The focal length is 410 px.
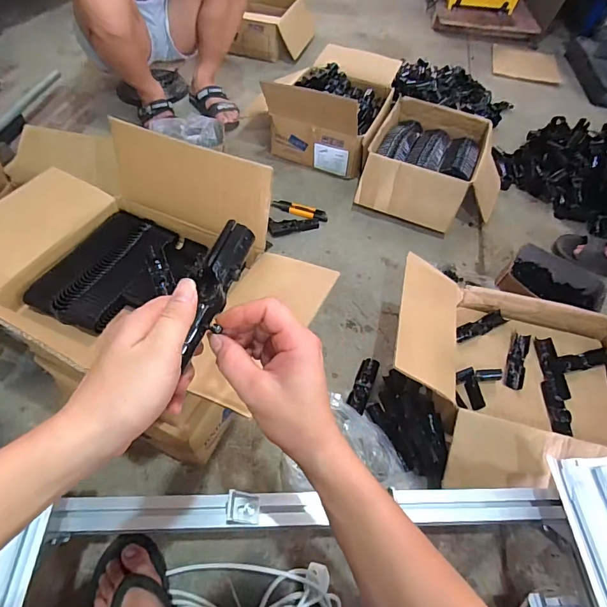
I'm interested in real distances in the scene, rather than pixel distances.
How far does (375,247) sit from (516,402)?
1.634ft

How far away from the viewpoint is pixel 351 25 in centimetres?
199.5

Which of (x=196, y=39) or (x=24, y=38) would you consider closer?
(x=196, y=39)

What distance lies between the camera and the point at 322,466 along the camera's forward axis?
0.300 m

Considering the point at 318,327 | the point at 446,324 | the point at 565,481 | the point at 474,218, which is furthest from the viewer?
the point at 474,218

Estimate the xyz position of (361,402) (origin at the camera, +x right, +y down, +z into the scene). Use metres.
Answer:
(0.111, 0.190, 0.788)

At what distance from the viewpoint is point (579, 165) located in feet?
4.071

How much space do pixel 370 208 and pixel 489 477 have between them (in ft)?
2.362

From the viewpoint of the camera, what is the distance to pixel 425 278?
761 mm

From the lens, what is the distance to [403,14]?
6.974 feet

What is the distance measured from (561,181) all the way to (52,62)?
6.406ft

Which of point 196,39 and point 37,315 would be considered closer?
point 37,315

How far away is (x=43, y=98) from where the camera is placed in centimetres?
134.8

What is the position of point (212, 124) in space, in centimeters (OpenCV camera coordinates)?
(-26.1, -51.3, 117.7)

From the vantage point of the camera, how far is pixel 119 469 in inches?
27.86

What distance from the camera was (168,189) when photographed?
66.4 cm

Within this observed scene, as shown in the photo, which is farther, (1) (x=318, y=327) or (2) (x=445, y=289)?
(1) (x=318, y=327)

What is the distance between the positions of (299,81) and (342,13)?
111.4cm

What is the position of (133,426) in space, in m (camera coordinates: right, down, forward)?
(-0.103, 0.075, 0.248)

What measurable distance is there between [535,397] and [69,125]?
5.113 feet

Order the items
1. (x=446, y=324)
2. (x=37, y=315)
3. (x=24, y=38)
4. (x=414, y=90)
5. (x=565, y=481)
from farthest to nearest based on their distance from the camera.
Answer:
(x=24, y=38) > (x=414, y=90) > (x=446, y=324) > (x=37, y=315) > (x=565, y=481)

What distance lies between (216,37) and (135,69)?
278mm

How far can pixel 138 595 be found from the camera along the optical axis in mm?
532
